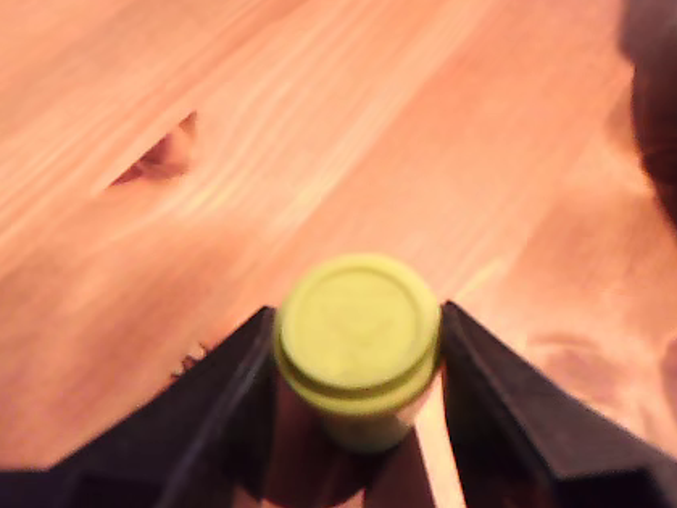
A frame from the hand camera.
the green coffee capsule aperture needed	2.9 cm
